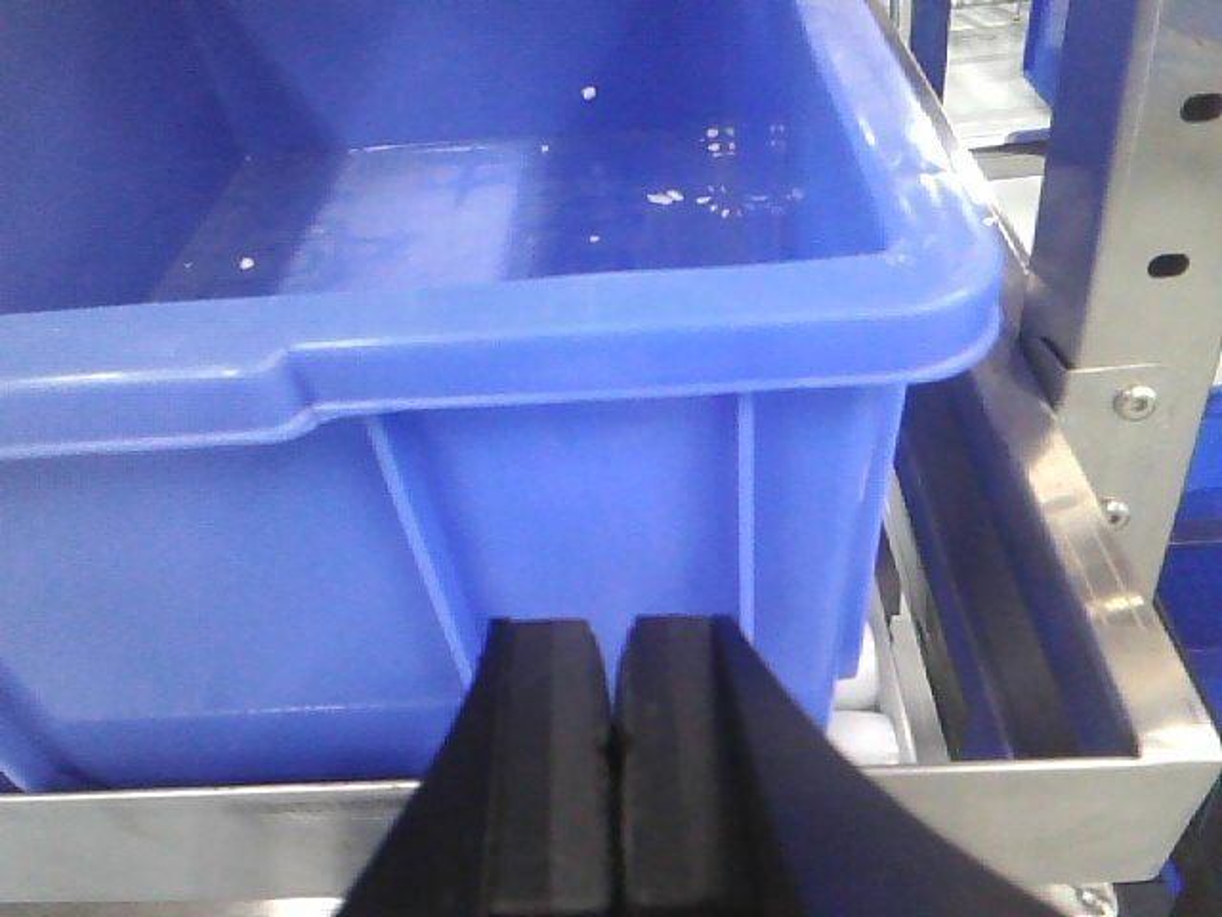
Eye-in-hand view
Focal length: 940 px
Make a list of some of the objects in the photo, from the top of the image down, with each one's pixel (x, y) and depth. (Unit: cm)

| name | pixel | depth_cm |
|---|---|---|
| metal shelf frame | [1123, 314] | 31.1 |
| blue plastic bin | [340, 341] | 15.7 |

